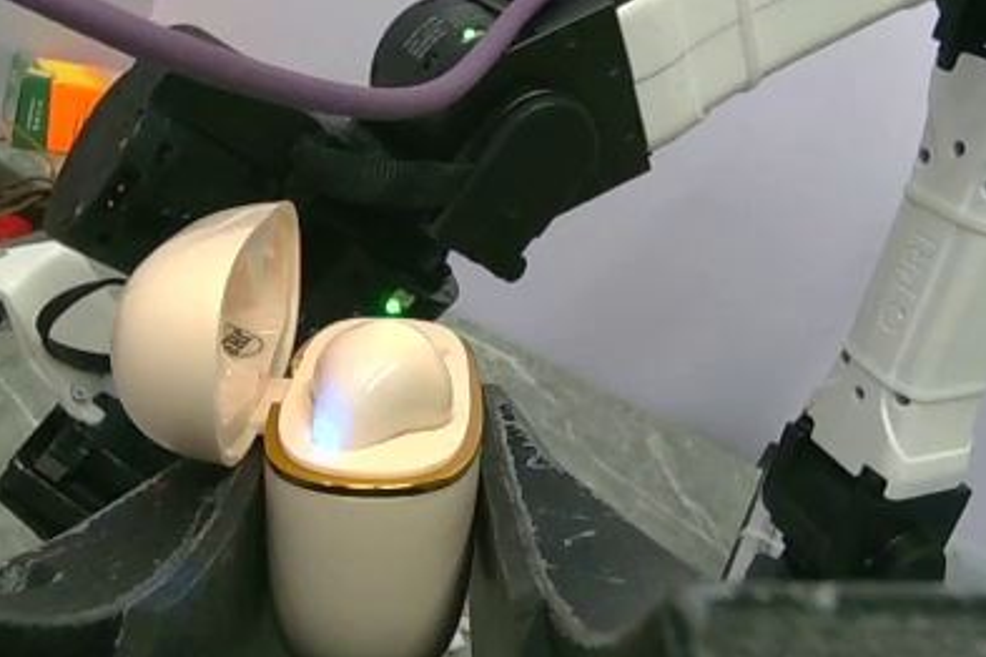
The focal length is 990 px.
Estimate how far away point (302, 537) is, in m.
0.096
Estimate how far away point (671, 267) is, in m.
0.808
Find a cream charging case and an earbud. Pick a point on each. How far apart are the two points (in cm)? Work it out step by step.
Cream charging case: pixel (370, 435), depth ≈ 9.7 cm
Earbud: pixel (380, 377), depth ≈ 9.9 cm
Offset in the image plane ≈ 0.6 cm
Depth offset = 9.9 - 9.7 = 0.2 cm
Distance = √(offset in the image plane² + depth offset²) = √(0.6² + 0.2²) = 0.6 cm
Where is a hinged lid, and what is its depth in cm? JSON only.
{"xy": [201, 342], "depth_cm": 9.5}
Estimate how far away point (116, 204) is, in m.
0.257
